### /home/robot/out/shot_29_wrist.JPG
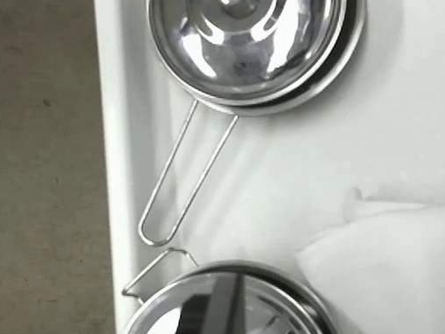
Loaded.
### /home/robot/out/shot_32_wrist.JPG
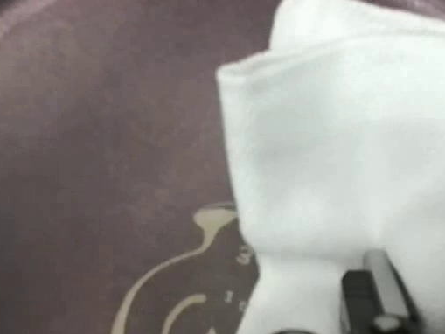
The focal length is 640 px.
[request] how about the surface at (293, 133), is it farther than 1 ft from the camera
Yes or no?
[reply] No
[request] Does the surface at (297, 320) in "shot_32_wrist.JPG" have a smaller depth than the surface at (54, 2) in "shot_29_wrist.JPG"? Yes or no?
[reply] Yes
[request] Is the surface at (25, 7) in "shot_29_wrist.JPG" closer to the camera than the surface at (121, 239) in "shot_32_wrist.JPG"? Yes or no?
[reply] No
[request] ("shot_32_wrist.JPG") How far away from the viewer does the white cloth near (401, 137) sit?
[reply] 0.5 ft
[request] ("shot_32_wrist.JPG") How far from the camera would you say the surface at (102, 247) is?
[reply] 0.6 ft
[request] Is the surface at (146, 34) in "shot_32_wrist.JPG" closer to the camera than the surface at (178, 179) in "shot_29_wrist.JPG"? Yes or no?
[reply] Yes
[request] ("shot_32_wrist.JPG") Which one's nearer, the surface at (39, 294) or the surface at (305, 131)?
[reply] The surface at (305, 131)
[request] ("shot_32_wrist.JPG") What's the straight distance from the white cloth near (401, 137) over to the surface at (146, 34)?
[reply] 0.3 ft
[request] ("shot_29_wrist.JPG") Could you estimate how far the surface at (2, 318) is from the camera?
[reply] 4.1 ft
